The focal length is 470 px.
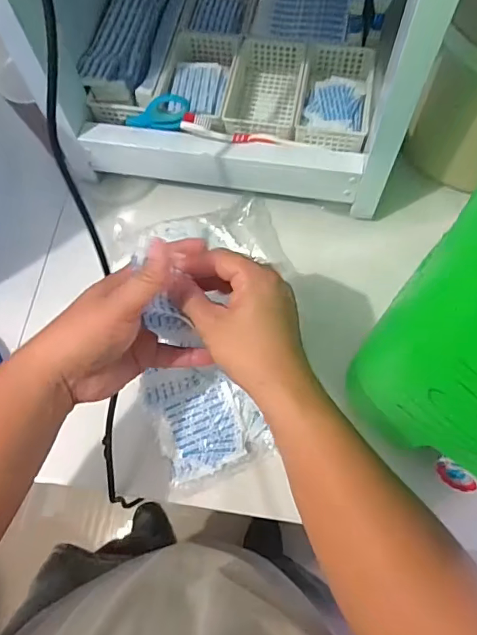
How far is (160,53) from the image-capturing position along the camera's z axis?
0.528 meters

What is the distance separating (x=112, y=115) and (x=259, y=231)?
0.204 m

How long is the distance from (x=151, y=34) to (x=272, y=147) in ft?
0.662

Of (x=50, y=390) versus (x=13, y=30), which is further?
(x=13, y=30)

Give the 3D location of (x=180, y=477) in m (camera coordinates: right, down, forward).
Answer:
(-0.056, 0.154, 0.451)

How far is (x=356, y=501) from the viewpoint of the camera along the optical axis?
12.36 inches

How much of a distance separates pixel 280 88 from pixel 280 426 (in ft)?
1.308

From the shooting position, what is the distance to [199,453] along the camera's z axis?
18.00 inches

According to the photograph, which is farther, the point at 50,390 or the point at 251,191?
the point at 251,191

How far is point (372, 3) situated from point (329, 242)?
24.8cm

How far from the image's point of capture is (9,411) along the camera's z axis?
0.304 meters

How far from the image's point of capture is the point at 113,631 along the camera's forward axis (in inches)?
12.03

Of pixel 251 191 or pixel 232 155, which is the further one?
pixel 251 191

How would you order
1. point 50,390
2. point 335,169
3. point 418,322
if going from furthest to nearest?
1. point 335,169
2. point 50,390
3. point 418,322

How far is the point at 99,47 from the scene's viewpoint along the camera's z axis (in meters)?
0.507

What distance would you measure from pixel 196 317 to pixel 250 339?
4.7 cm

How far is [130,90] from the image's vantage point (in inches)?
20.09

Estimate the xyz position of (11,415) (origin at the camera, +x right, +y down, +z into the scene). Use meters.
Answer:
(-0.148, 0.064, 0.304)

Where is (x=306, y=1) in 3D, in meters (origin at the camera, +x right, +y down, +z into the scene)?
(0.078, -0.363, 0.538)

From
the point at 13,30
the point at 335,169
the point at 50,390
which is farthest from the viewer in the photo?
the point at 335,169

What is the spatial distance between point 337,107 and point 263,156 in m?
0.097

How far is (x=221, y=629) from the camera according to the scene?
0.298m

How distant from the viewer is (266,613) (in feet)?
1.042
